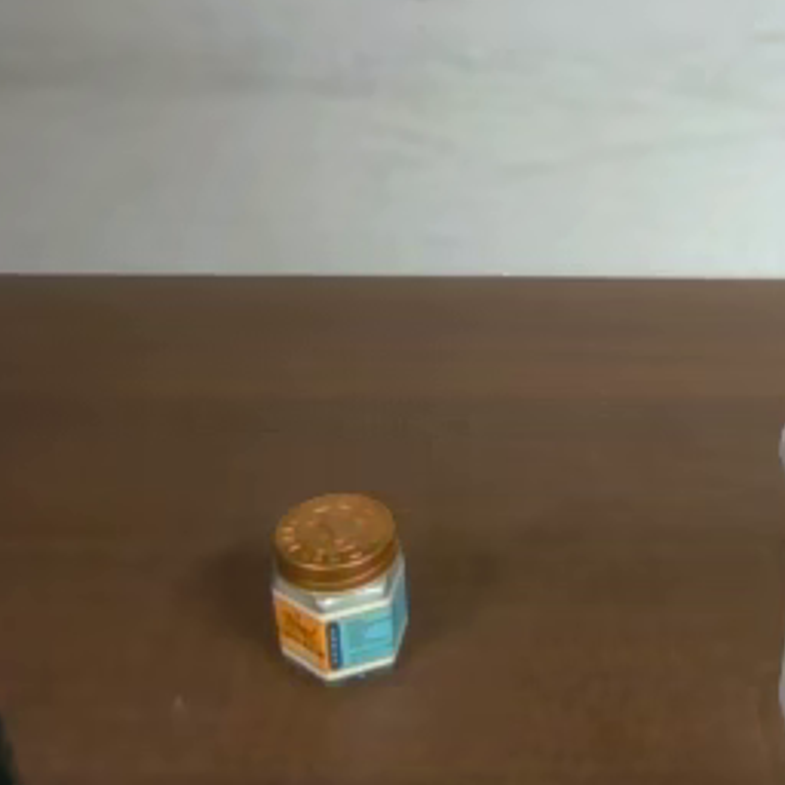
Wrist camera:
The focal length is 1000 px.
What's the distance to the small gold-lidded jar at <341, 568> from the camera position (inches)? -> 12.5 in
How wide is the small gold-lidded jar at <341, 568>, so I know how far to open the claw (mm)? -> 42 mm
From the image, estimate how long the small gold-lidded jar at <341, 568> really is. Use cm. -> 6.1 cm
